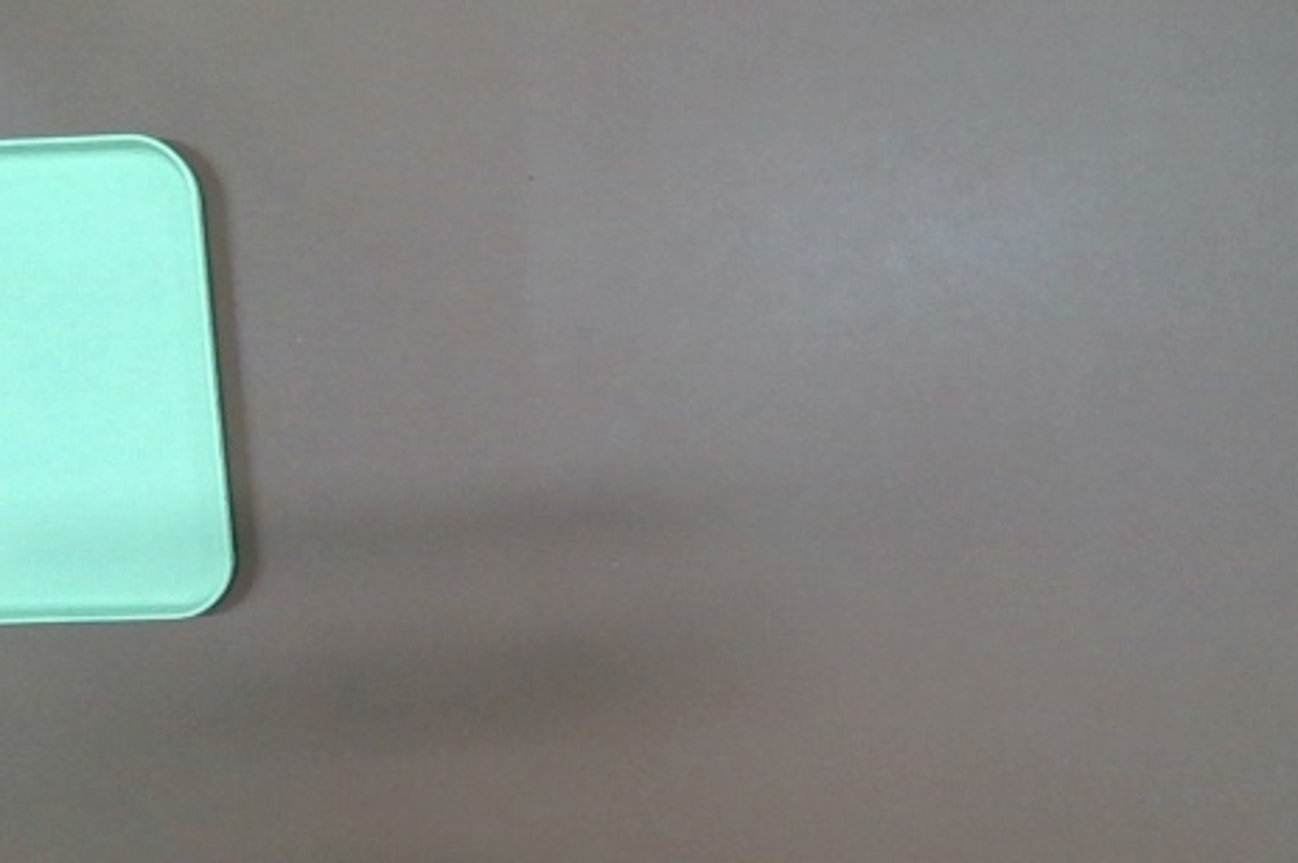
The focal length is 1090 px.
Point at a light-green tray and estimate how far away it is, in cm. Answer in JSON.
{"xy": [7, 418], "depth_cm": 60.7}
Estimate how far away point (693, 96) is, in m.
0.57
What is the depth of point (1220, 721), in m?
0.61
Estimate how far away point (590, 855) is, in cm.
63.7
